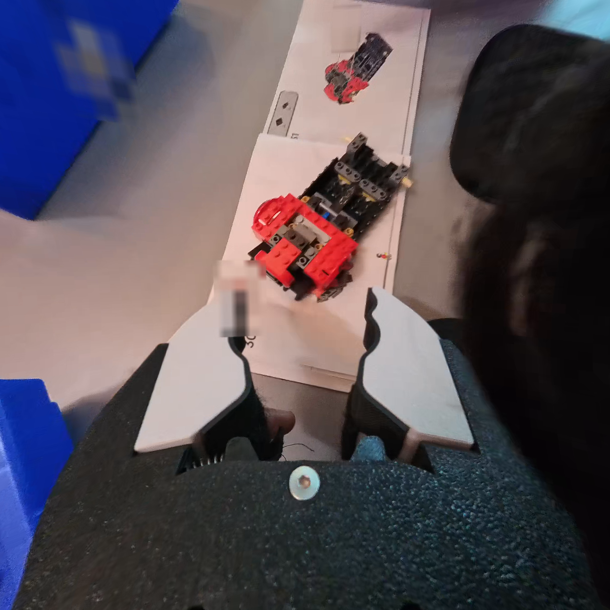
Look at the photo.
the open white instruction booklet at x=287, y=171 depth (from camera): 20.9 centimeters
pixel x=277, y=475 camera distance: 5.1 centimeters
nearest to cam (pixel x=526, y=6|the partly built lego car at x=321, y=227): the partly built lego car at x=321, y=227
